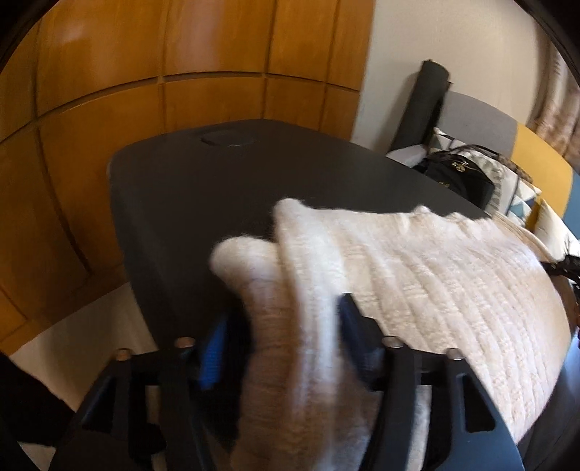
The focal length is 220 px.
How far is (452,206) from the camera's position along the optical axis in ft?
1.029

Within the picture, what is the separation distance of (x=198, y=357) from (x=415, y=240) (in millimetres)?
192

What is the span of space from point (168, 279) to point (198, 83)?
65.5 cm

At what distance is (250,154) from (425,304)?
347 millimetres

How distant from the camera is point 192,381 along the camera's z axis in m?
0.061

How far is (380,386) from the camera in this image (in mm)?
64

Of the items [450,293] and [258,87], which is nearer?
[450,293]

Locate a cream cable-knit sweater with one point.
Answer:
(417,275)

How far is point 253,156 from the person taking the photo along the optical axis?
1.164ft

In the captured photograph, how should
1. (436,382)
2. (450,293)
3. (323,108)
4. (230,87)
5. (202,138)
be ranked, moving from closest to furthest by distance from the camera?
(436,382) → (450,293) → (202,138) → (230,87) → (323,108)

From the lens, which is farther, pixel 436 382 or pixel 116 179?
pixel 116 179

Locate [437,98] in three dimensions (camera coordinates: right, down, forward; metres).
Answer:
(0.697, -0.660, 0.679)

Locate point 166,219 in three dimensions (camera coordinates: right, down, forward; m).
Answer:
(-0.120, -0.023, 0.202)

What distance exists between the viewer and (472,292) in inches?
4.91

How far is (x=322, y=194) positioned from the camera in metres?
0.271

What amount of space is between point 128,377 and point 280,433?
6.3 centimetres

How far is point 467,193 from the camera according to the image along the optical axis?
0.527 metres

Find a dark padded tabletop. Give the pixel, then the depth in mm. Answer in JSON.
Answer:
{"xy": [189, 188], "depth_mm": 253}

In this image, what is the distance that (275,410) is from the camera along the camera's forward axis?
0.075 metres
